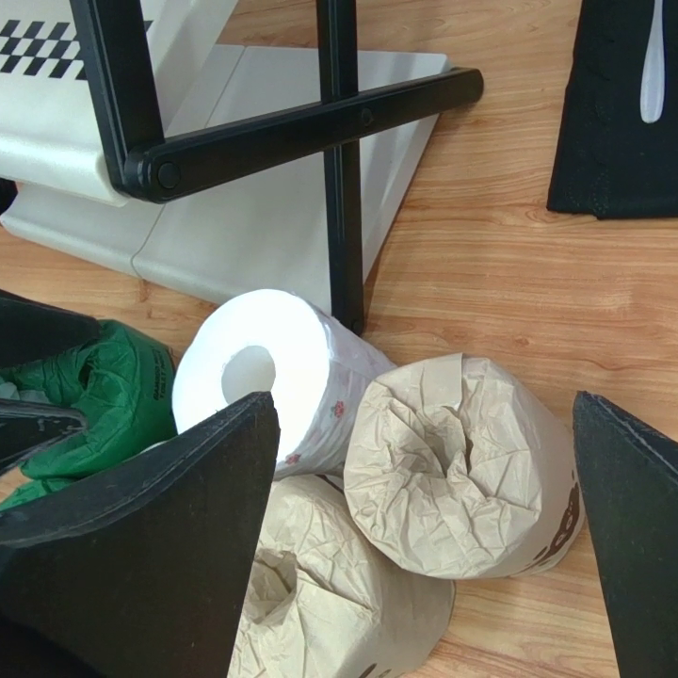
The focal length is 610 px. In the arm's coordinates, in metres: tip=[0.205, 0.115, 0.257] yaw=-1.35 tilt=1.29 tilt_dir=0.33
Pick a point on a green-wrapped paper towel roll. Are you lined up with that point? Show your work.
Green-wrapped paper towel roll: pixel (107, 378)
Where the gripper would land if lowered vertically: (533, 482)
Offset right in the picture ≈ -0.262 m
Offset up in the picture ≈ 0.079 m
Picture right, in the arm's axes = (cos(yaw), sin(yaw)) = (cos(-1.35), sin(-1.35)) = (0.219, -0.976)
Picture up, in the arm's axes = (-sin(yaw), cos(yaw)) = (0.976, 0.219)
Move = offset right * picture right + offset up * picture up = -0.262 * (0.219, -0.976) + 0.079 * (0.976, 0.219) = (0.020, 0.273) m
Goal = tip + move = (0.205, 0.115) + (0.020, 0.273) = (0.225, 0.388) m
Length of the move = sqrt(0.020^2 + 0.273^2) = 0.274 m
Lined up (within 0.02 m)? 0.274 >= 0.02, so no
